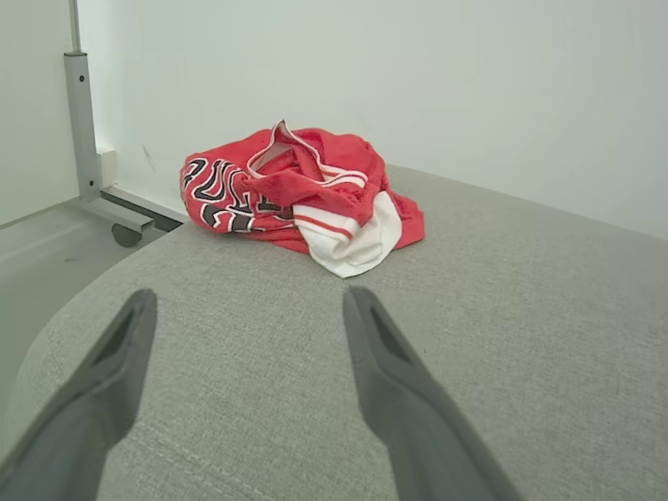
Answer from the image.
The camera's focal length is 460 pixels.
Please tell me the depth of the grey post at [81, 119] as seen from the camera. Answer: Approximately 0.849 m.
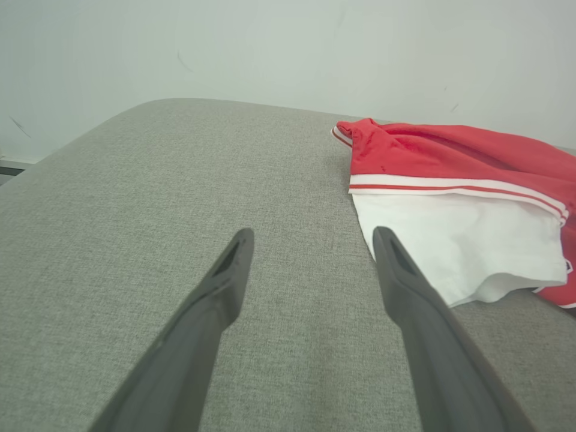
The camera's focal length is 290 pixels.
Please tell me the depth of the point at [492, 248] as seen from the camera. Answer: Approximately 0.181 m.
